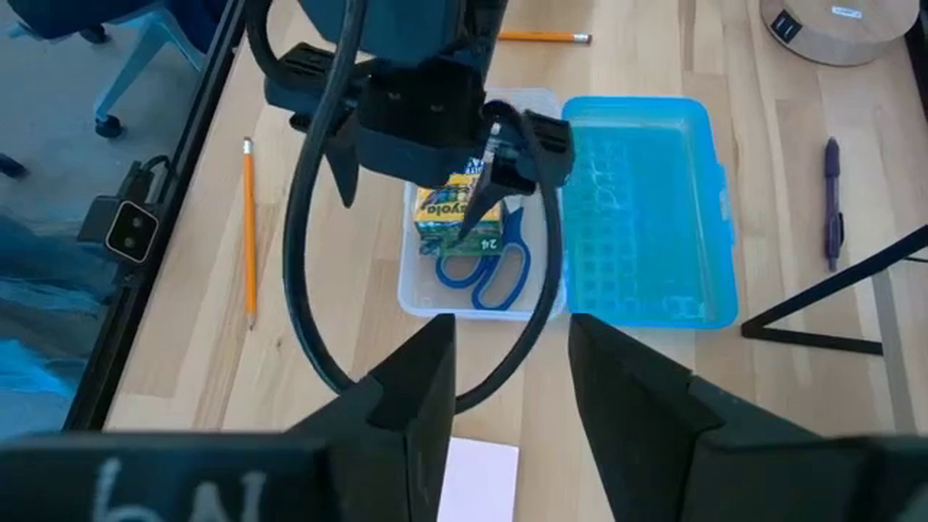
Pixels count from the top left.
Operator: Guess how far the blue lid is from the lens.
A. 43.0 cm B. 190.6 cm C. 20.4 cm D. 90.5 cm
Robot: A.
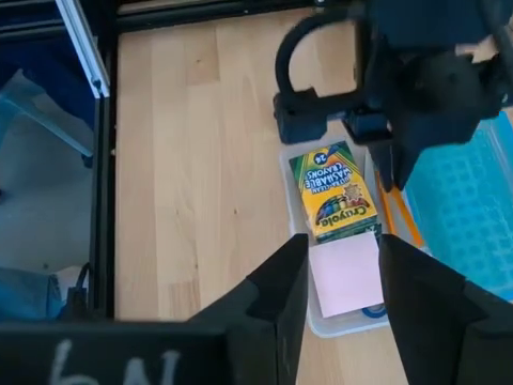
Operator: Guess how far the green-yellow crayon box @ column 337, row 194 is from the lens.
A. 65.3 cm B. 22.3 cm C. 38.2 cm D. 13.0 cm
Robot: C.
